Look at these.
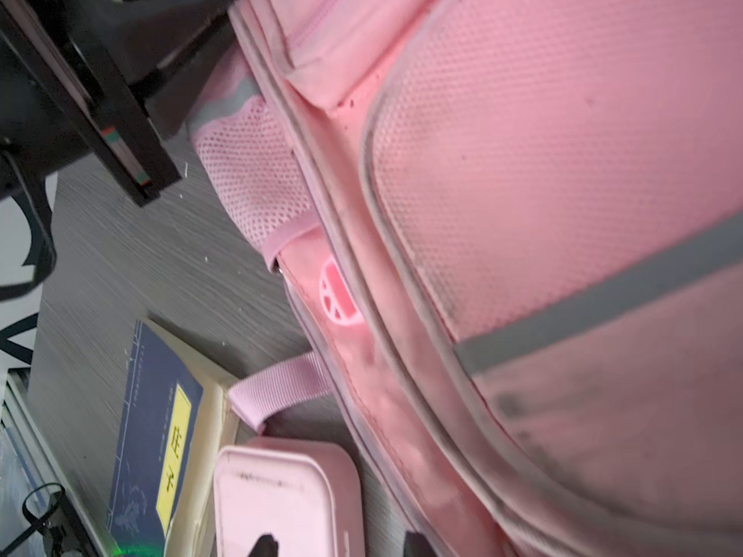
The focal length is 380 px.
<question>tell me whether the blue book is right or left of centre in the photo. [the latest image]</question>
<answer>Left</answer>
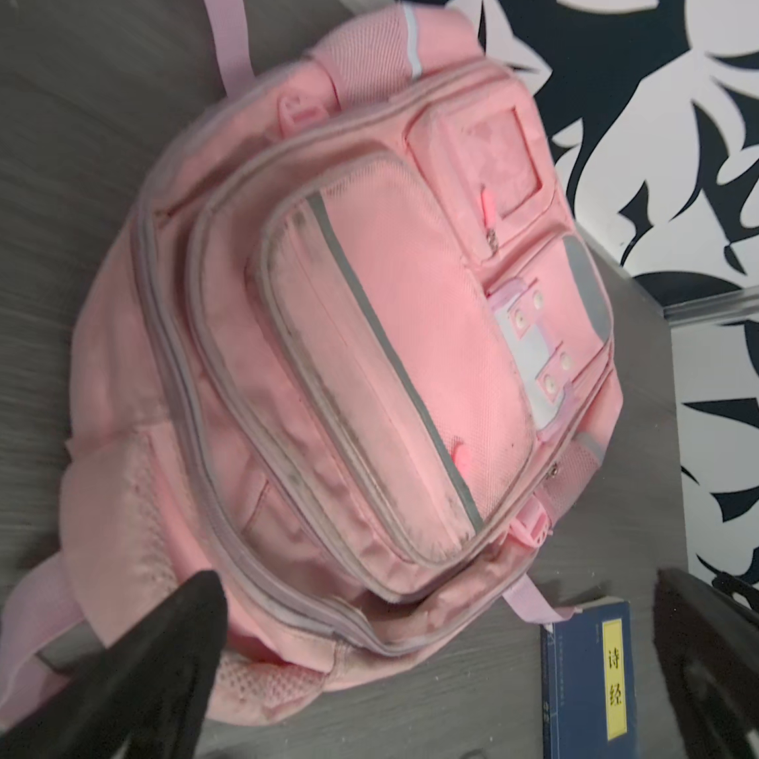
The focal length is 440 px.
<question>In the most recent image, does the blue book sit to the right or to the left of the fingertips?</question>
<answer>Right</answer>
